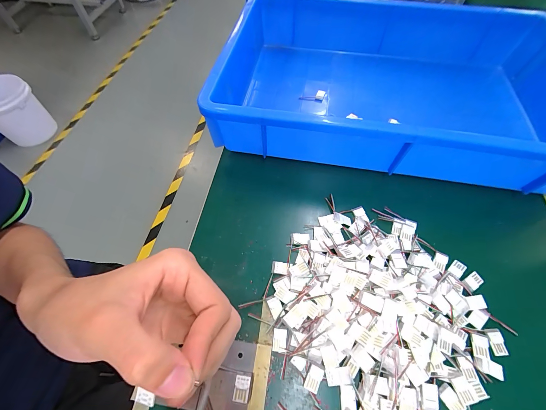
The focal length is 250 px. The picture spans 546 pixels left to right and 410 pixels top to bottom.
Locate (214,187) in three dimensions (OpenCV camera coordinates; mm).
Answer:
(-70, -21, 299)

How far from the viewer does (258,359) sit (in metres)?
0.199

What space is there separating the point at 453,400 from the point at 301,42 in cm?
50.5

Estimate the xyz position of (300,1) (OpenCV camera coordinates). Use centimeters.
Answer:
(4.2, -30.9, 38.3)

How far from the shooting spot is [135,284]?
0.485 ft

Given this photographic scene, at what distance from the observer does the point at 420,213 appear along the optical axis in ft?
0.902

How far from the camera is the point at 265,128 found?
254mm

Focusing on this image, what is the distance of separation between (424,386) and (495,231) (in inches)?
7.13

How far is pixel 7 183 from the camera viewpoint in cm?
29.1

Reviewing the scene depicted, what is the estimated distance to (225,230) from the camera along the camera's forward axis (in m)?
0.268

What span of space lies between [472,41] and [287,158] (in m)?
0.368

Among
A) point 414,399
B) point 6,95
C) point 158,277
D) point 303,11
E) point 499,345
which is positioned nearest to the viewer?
point 158,277

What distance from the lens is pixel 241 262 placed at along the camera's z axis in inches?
9.83

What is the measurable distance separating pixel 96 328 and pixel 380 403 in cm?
19.9

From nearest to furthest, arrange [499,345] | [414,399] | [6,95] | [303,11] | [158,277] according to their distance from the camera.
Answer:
[158,277], [414,399], [499,345], [303,11], [6,95]

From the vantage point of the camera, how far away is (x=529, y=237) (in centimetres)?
26.9

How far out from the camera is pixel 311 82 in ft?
1.283

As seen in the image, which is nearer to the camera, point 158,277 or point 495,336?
point 158,277

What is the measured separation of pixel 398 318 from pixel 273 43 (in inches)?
17.48

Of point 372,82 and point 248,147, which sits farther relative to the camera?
point 372,82

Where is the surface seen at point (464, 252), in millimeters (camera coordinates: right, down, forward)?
(193, 48, 254)

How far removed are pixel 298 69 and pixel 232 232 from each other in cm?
32.4

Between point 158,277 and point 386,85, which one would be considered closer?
point 158,277
